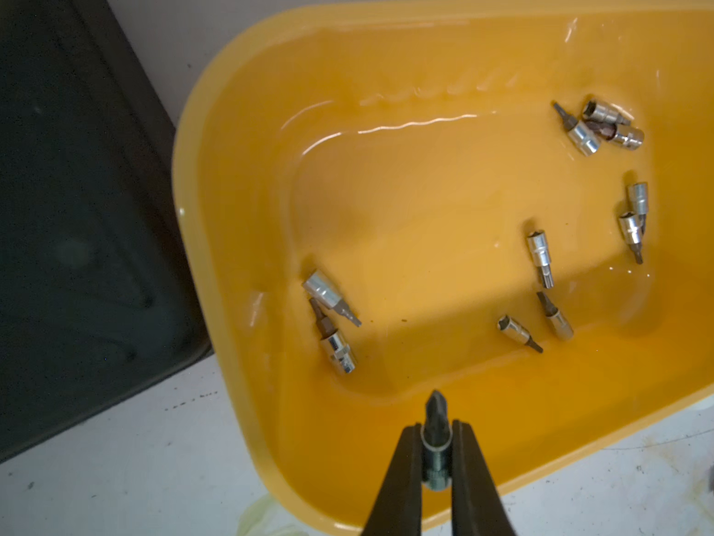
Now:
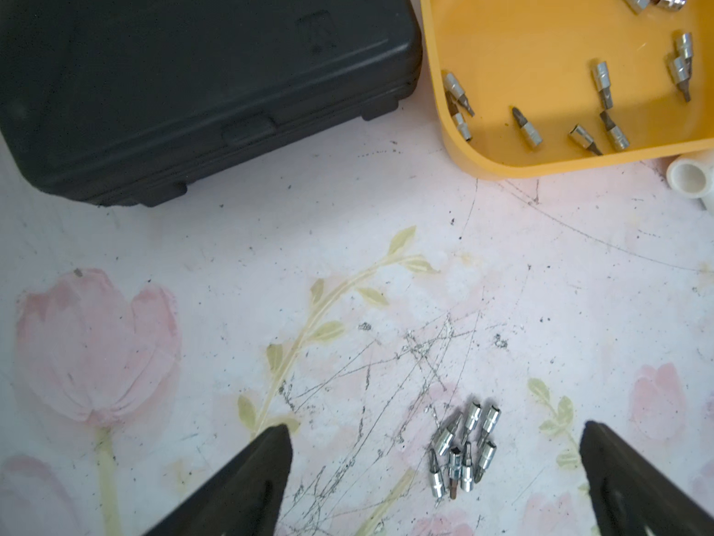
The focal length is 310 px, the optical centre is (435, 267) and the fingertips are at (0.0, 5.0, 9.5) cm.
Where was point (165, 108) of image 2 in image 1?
out of view
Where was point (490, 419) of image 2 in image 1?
out of view
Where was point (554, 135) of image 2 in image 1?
[478, 327]
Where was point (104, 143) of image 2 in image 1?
out of view
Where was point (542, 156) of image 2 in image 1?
[462, 360]
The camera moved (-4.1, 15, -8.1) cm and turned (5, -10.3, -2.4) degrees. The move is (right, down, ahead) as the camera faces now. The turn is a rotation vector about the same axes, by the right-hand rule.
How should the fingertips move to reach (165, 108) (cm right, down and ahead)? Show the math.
Same point in image 1: out of view, so can't triangulate
Estimated depth ≈ 16.5 cm
Right of the camera ≈ -14.4 cm
Down from the camera ≈ -8.0 cm
Offset = (right, down, depth) - fingertips = (-14.4, -8.0, 16.5) - (0.0, 5.0, 9.5) = (-14.4, -13.0, 7.0) cm
If I closed now, would that point be between the fingertips? no
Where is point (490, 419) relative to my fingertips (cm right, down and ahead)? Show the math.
Same point in image 1: out of view, so can't triangulate
Estimated depth ≈ 24.8 cm
Right of the camera ≈ 4.3 cm
Down from the camera ≈ 11.4 cm
Offset = (right, down, depth) - fingertips = (4.3, 11.4, 24.8) - (0.0, 5.0, 9.5) = (4.3, 6.4, 15.3) cm
If I closed now, would that point be between the fingertips? no
